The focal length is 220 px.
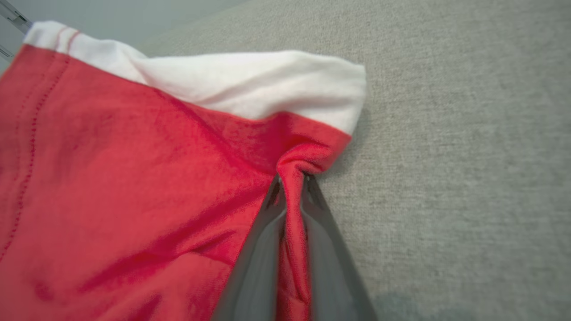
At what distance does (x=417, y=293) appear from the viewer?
68mm

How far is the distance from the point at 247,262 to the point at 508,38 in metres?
0.153

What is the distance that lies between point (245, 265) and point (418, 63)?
122 mm

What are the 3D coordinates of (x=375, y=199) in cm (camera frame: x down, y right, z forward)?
(1.5, 3.4, 8.5)

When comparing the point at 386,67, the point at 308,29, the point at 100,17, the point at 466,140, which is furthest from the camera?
the point at 100,17

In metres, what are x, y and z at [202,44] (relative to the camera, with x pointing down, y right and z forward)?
(-0.116, -0.085, 0.218)

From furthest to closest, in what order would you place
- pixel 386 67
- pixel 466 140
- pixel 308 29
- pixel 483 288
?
1. pixel 308 29
2. pixel 386 67
3. pixel 466 140
4. pixel 483 288

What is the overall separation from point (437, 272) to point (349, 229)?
30 millimetres

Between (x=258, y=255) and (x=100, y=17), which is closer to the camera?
(x=258, y=255)

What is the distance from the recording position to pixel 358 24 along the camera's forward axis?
0.145 meters

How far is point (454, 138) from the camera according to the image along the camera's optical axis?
0.282 feet

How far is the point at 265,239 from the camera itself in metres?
0.069

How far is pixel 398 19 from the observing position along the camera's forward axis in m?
0.135

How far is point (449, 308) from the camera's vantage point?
6.4cm

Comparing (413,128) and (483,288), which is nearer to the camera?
(483,288)

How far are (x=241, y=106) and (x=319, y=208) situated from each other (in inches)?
1.81

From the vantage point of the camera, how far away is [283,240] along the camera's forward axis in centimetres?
7.4

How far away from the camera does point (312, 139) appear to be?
0.083 m

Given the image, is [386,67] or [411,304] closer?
[411,304]

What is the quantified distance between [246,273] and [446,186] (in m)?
0.075

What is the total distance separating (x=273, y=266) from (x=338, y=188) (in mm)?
43

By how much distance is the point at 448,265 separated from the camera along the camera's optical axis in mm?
68

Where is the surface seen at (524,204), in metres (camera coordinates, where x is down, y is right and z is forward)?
(0.014, 0.078, 0.068)
